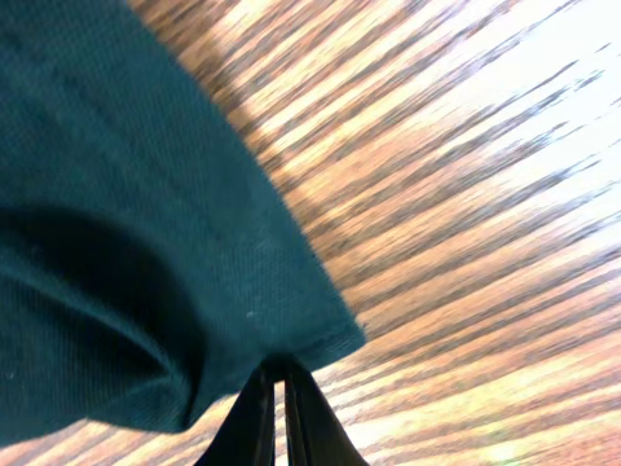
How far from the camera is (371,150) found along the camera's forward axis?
78mm

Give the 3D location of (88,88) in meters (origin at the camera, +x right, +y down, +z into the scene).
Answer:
(-0.037, -0.024, 0.068)

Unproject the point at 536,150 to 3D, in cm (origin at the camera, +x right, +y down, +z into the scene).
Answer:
(4.1, -1.5, 7.9)

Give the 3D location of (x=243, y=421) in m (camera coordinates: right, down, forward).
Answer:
(-0.011, 0.030, 0.066)

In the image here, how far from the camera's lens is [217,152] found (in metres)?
0.07

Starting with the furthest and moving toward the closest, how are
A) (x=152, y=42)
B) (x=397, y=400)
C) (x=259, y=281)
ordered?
(x=397, y=400), (x=259, y=281), (x=152, y=42)

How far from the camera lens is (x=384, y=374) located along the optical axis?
0.11m

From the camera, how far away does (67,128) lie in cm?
7.1

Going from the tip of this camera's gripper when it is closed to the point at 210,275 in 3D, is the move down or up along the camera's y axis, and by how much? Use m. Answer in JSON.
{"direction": "up", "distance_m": 0.026}

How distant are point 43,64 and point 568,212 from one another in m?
0.10

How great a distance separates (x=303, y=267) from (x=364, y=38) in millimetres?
45

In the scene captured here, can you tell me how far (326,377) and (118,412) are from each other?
5.7 cm

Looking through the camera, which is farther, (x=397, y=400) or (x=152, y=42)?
(x=397, y=400)

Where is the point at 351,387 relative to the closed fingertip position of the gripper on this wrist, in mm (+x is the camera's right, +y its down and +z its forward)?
(16, 7, 18)

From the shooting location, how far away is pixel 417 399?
0.12 metres

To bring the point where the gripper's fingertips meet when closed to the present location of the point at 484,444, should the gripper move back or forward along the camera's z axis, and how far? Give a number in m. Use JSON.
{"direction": "forward", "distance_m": 0.034}

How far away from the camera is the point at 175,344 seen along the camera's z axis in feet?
0.32

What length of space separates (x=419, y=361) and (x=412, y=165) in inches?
2.13

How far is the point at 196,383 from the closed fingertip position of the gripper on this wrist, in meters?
0.03

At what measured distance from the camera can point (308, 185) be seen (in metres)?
0.08

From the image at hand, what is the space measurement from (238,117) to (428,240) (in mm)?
46

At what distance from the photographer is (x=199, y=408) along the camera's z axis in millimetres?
113

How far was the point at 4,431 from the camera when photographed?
0.358ft

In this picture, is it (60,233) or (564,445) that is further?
(564,445)

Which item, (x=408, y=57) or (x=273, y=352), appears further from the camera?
(x=273, y=352)

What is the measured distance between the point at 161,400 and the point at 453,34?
0.350ft

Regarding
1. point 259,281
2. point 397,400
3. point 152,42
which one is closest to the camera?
point 152,42
